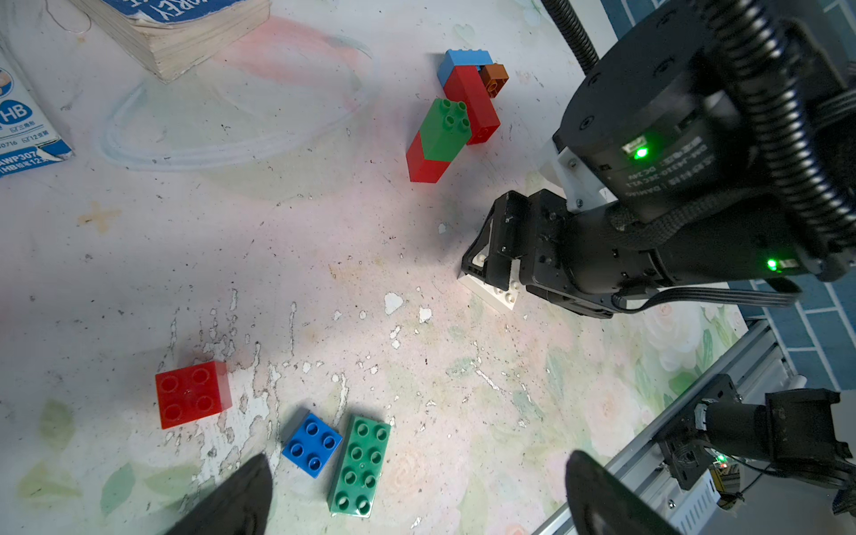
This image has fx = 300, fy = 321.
If the green oblong brick at pixel (x=444, y=130) were pushed directly away from the blue square brick at pixel (x=313, y=442), would it move to the left or right in the image?
A) right
B) left
=> A
Setting something down next to the green oblong brick at pixel (x=444, y=130) but not between the blue square brick at pixel (x=313, y=442) and the green oblong brick at pixel (x=444, y=130), which side of the green oblong brick at pixel (x=444, y=130) should it go, right or left?
A) left
B) right
=> B
